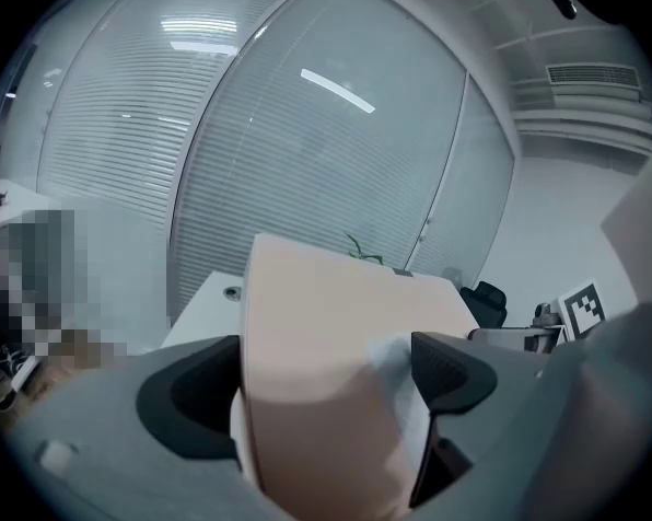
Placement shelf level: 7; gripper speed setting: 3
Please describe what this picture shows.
The picture shows a wide-angle indoor view of a gripper with two dark jaws on either side of a large pale box, in front of glass panels with blinds.
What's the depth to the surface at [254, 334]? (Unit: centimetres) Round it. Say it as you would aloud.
six centimetres
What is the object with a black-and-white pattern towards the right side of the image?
A square patterned marker
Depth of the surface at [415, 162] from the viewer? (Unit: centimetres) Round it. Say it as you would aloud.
sixty-five centimetres
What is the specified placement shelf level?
Level 7
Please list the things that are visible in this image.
A large pale box, two dark gripper jaws, glass panels with blinds, a green plant, a black chair, a black-and-white square marker and a ceiling vent are visible.
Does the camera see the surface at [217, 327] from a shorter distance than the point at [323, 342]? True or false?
false
